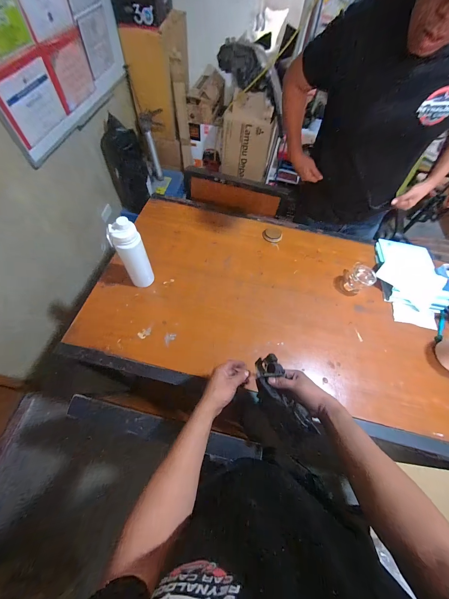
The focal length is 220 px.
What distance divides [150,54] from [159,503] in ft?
8.35

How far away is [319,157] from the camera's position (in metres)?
0.92

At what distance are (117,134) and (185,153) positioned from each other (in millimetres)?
653

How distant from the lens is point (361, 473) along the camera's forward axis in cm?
36.7

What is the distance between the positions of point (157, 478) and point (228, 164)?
2.13 metres

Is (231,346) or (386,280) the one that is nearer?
(231,346)

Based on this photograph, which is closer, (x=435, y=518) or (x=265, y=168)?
(x=435, y=518)

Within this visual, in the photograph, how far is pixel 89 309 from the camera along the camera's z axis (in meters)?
0.74

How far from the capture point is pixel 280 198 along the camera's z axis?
107.7 cm

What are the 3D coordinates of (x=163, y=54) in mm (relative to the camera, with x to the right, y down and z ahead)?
(-451, -1825, 1669)

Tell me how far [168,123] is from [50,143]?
1109mm

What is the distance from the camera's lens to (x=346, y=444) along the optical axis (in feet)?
1.31

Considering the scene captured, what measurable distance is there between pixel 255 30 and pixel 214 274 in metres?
2.22

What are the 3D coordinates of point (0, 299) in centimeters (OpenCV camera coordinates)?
(-114.0, -0.1, 114.0)

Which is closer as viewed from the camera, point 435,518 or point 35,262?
point 435,518

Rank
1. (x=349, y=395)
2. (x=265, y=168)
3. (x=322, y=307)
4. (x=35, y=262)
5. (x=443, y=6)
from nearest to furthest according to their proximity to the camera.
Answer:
(x=443, y=6) < (x=349, y=395) < (x=322, y=307) < (x=35, y=262) < (x=265, y=168)

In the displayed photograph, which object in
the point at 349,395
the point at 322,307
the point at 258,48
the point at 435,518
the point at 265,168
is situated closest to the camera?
the point at 435,518

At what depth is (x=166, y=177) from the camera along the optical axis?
84.72 inches

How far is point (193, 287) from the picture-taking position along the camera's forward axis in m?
0.84

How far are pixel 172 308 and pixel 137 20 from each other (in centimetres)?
213.9

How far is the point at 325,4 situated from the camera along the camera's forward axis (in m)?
1.34

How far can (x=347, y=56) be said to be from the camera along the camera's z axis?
0.70 meters

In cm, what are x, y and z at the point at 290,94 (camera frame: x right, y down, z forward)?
(25.2, -78.2, 85.5)
